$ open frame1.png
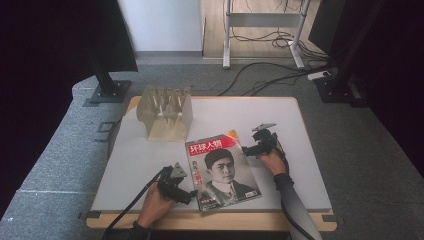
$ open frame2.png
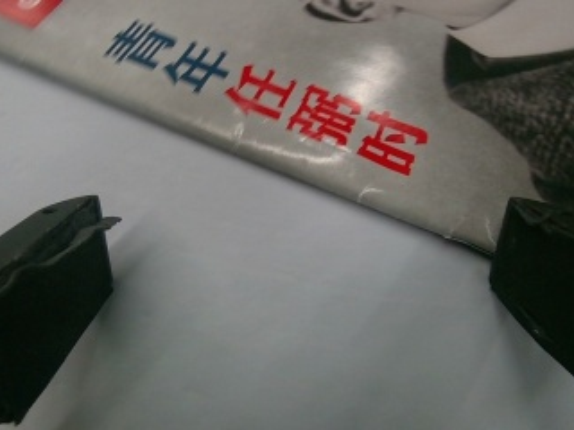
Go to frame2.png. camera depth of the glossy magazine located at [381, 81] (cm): 11.5
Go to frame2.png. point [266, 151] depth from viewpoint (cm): 10.7
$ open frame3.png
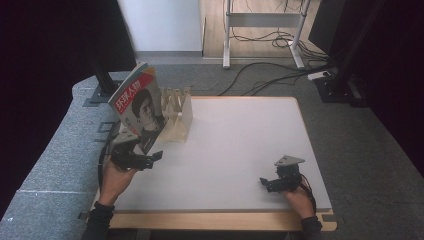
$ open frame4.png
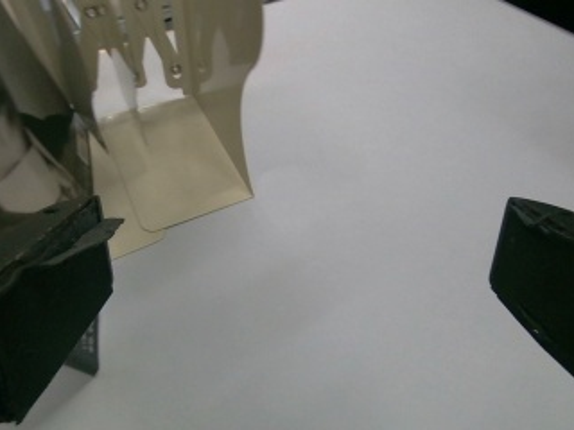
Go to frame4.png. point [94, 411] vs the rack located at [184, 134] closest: point [94, 411]
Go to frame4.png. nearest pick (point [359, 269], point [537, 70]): point [359, 269]
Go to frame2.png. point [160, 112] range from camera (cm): 11.0
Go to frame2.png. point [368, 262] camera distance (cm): 9.7
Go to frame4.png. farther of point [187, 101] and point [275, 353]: point [187, 101]
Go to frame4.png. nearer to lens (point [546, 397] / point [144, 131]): point [546, 397]
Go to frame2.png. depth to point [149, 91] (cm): 11.2
